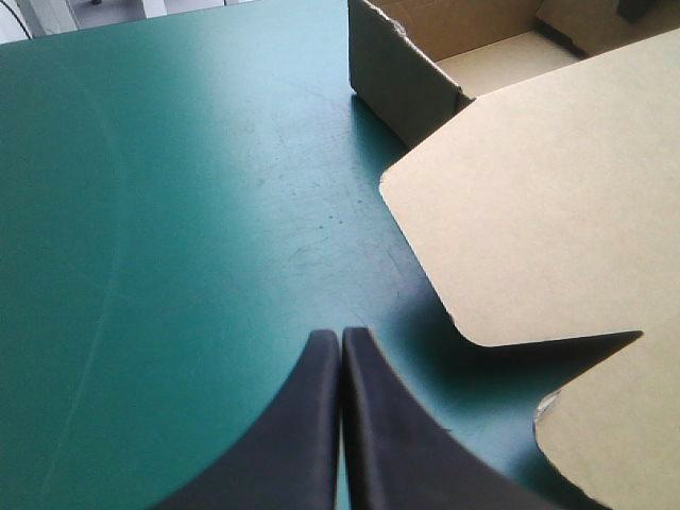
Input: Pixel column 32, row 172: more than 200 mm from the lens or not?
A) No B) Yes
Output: B
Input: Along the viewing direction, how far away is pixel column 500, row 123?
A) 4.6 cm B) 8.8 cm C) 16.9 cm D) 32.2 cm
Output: D
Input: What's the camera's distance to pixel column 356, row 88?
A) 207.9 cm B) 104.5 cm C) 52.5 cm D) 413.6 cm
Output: C
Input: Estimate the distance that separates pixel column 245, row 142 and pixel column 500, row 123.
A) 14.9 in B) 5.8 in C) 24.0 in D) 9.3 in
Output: D
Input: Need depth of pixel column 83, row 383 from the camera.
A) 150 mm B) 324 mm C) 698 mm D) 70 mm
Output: B
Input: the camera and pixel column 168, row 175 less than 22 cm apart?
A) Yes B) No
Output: B
